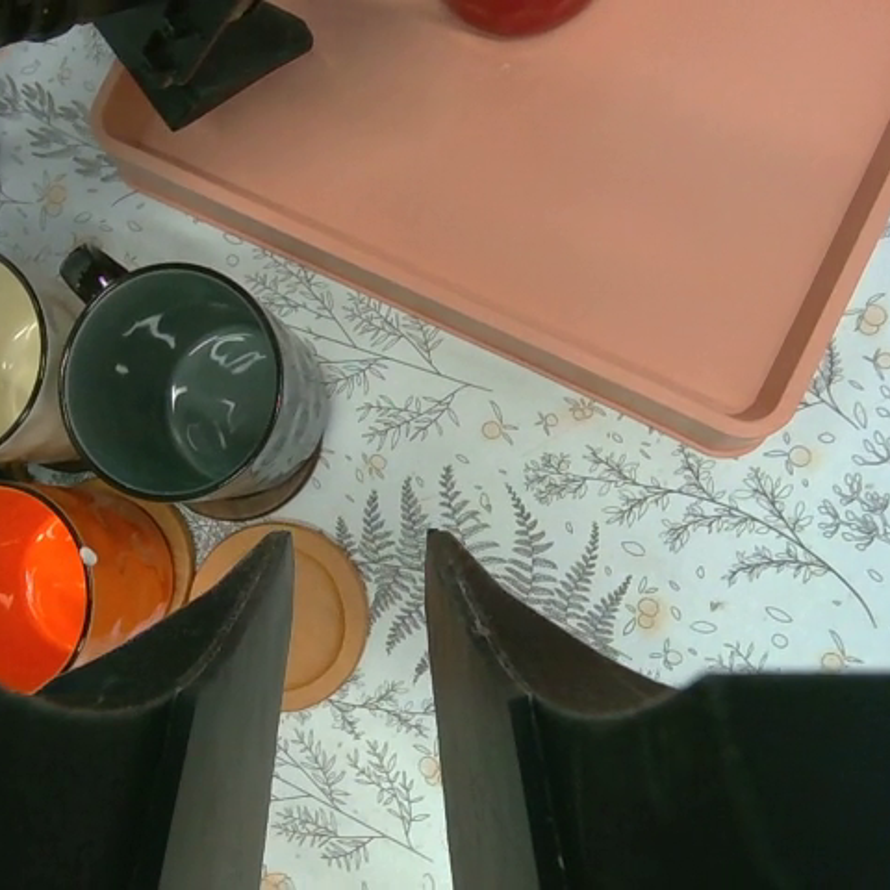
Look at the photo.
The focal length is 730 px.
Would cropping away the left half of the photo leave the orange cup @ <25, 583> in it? no
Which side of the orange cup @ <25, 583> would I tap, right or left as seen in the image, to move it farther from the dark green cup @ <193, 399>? right
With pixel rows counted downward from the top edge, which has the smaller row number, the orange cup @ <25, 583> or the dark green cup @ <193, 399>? the dark green cup
